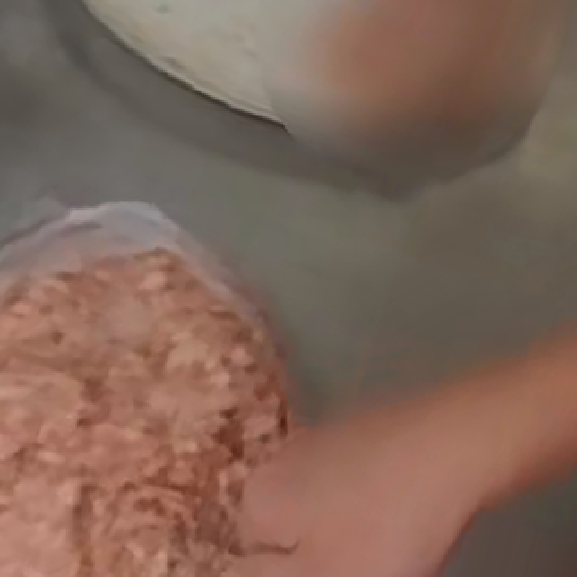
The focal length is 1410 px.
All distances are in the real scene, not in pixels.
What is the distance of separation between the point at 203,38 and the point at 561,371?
1.214 ft

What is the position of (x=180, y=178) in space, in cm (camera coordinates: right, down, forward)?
(-5.9, -6.0, 75.7)

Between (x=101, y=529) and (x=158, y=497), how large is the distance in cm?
2.8

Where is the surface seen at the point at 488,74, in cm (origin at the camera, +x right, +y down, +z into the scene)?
(10.9, -11.7, 77.3)

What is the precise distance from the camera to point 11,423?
59.0 centimetres

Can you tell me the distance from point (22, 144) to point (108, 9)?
8.9 cm

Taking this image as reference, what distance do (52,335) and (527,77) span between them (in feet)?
1.01

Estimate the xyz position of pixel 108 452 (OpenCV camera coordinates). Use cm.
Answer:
(-7.7, 7.0, 60.0)

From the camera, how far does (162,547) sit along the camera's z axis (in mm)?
589

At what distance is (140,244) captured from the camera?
667mm

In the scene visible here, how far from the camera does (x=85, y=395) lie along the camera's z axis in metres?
0.60

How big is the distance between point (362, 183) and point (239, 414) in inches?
7.30

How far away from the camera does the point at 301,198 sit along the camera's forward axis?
75.9cm

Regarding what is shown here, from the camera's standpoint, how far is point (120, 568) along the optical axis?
0.58 m

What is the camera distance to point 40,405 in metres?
0.59

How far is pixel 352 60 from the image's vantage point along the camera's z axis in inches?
30.39

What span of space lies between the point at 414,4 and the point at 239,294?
0.22 metres

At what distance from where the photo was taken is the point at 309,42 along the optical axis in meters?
0.78
